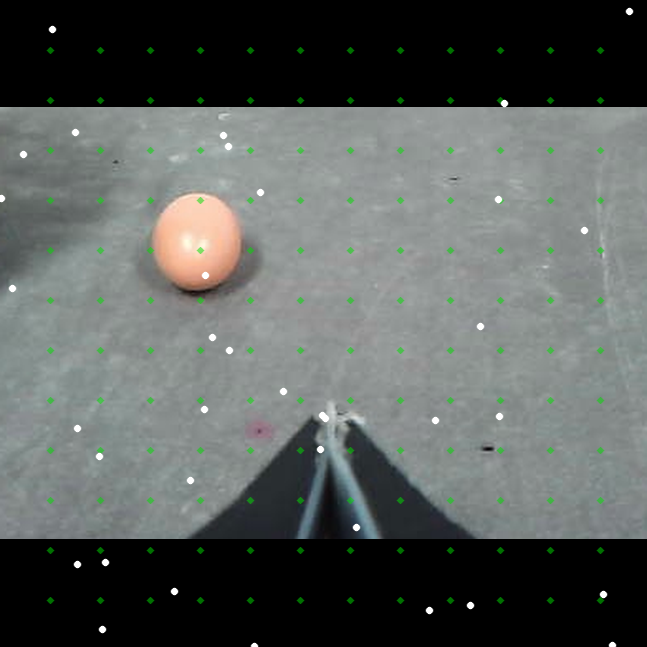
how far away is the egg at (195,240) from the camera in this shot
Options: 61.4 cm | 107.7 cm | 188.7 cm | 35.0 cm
35.0 cm

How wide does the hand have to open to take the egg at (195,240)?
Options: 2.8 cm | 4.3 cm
4.3 cm

